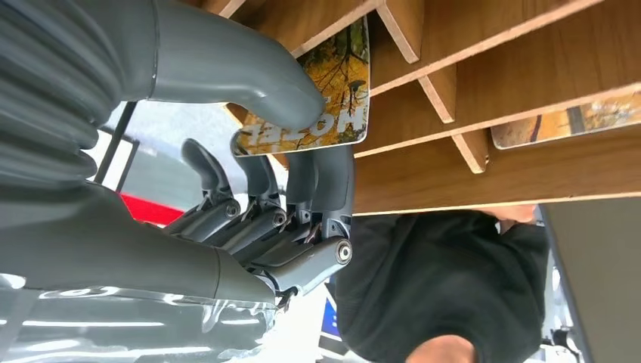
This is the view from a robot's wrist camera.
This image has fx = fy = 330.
> distance camera the surface at 348,337
In centimeters, please. Format: JSON
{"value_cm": 62}
> What is the depth value of the surface at 534,218 (centimeters)? Format: JSON
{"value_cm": 66}
> What distance separates the surface at 534,218 from the surface at 348,337 (centimeters)? Format: JSON
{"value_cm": 45}
> What's the depth of the surface at 341,303 in this frame (centimeters)? Format: JSON
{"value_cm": 65}
